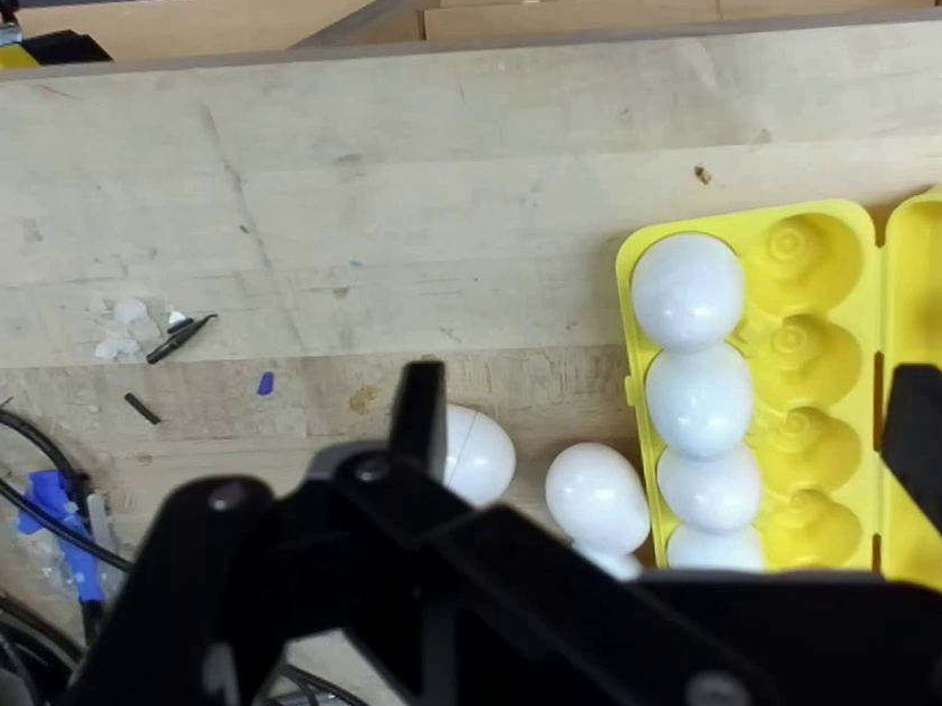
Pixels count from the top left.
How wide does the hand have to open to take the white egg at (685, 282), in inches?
1.7 inches
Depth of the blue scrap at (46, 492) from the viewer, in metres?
I'd say 0.426 metres.
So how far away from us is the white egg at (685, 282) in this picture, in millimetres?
Roughly 311 millimetres from the viewpoint.
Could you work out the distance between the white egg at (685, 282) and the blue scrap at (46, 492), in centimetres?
Straight line: 34.6 centimetres.
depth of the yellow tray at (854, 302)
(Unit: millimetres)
Estimated at 334 millimetres.
